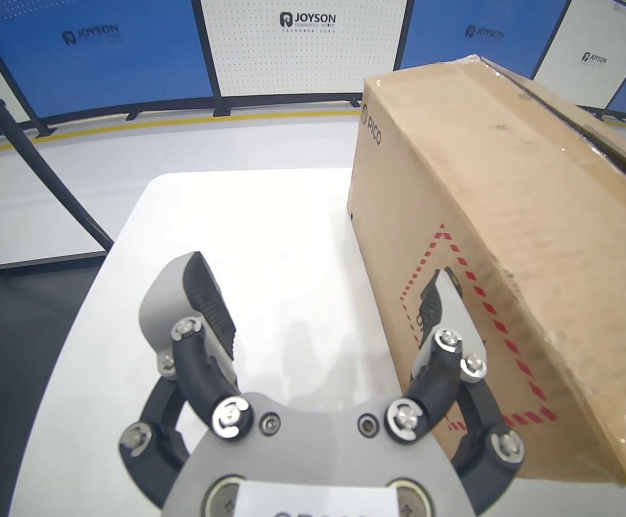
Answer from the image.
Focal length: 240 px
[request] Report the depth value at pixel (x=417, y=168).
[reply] 5.7 in
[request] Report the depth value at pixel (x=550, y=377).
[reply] 2.8 in
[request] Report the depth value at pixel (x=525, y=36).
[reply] 68.8 in
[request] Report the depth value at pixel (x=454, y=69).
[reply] 8.3 in
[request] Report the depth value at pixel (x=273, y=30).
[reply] 63.0 in
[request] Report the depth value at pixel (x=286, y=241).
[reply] 12.3 in
